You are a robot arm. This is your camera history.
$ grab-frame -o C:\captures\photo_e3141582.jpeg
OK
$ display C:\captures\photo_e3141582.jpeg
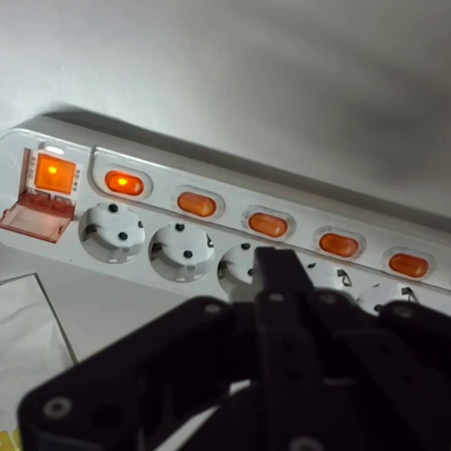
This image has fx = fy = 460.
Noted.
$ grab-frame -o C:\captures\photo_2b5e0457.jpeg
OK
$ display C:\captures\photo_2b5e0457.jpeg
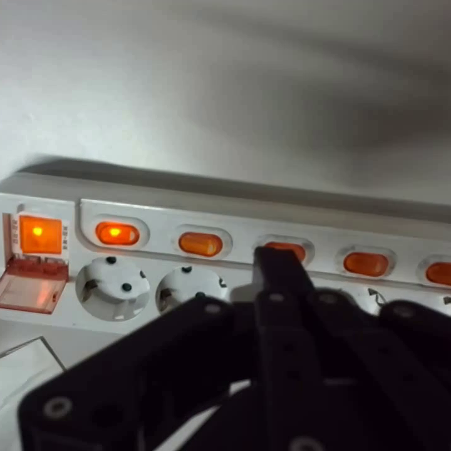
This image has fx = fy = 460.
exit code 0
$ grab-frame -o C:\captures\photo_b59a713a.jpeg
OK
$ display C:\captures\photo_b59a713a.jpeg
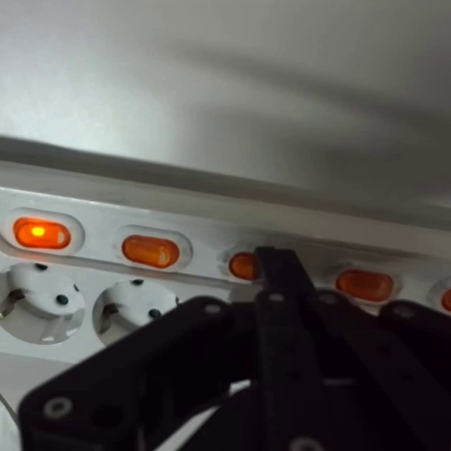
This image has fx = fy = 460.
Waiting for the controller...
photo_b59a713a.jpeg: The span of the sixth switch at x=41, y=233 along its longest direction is 23 mm.
